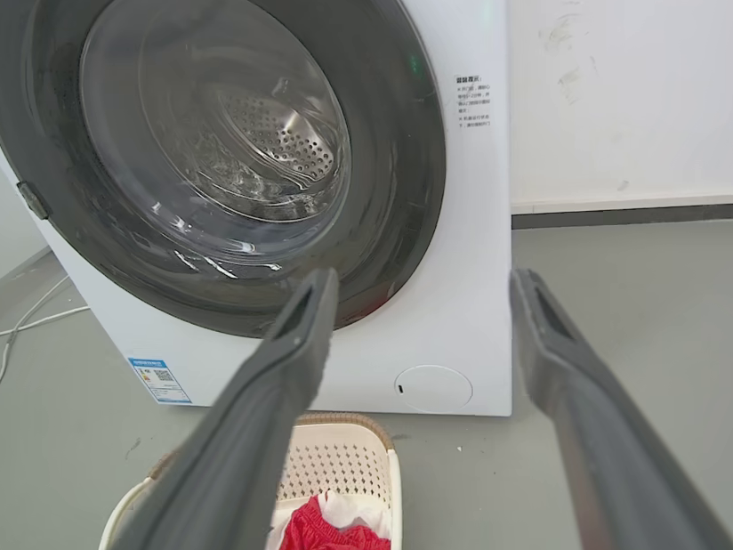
The distance from the camera to the spot at pixel [23, 333] comes out to 117.2 cm.
The spot at pixel [137, 198] appears at a camera distance of 56.7 cm.
The spot at pixel [285, 229] is at a depth of 57.8 cm.
The spot at pixel [319, 112] is at a depth of 48.0 cm.
By my estimate, the spot at pixel [501, 379] is 60.4 cm from the camera.
